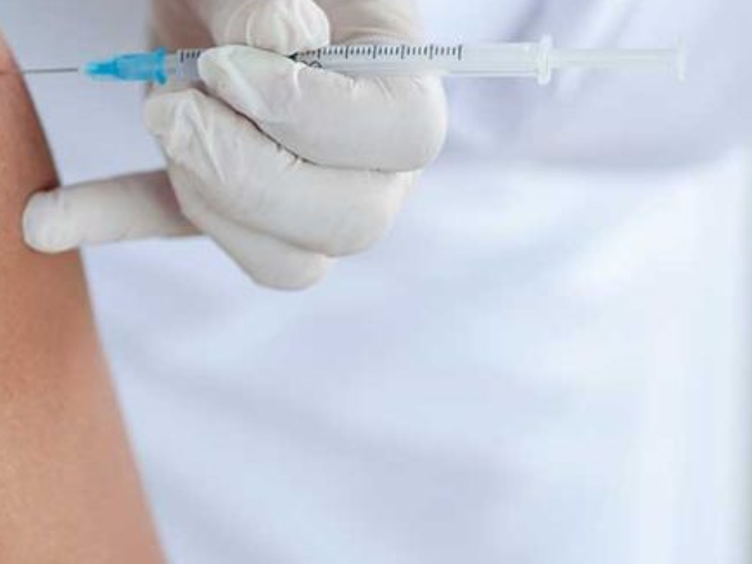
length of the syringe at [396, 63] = 16 centimetres
